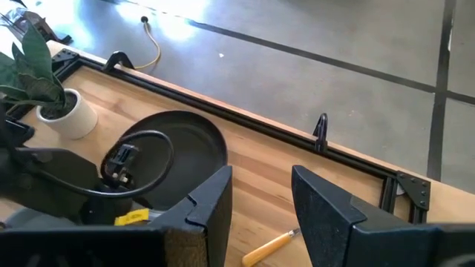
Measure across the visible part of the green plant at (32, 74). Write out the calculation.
True size ~ 14.7 cm
Edge pixels: (32, 25), (32, 104)
Size in pixels = 104 - 25 = 79 px
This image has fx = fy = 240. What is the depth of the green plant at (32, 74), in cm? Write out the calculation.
Depth = focal length * true size / size in pixels = 240 * 14.7 / 79 = 44.7 cm
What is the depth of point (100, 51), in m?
2.05
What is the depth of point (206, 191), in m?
0.08
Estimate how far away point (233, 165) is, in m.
0.53
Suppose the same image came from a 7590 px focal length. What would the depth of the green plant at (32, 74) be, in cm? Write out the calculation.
Depth = focal length * true size / size in pixels = 7590 * 14.7 / 79 = 1412.3 cm
